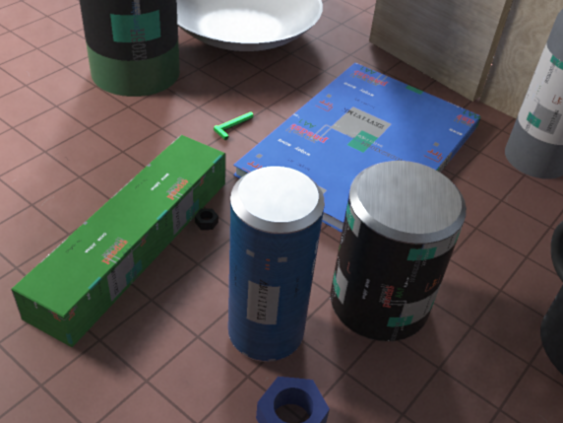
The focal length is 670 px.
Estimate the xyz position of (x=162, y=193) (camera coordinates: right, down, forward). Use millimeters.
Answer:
(-90, -13, 512)

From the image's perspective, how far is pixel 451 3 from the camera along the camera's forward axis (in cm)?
65.2

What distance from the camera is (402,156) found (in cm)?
60.0

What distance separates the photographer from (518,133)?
605mm

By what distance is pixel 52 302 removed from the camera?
0.435 metres

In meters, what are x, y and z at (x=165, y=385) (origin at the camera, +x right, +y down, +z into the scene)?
(-0.075, 0.112, 0.438)

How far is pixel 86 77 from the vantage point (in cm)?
67.2

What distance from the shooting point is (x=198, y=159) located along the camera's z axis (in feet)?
1.782

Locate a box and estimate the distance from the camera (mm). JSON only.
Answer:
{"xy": [119, 241], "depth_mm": 476}

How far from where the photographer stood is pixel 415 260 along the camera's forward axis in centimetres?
40.7

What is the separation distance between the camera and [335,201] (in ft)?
1.814

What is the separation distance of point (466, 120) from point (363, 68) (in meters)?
0.122

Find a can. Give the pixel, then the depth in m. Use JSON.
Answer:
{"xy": [395, 248], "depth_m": 0.402}
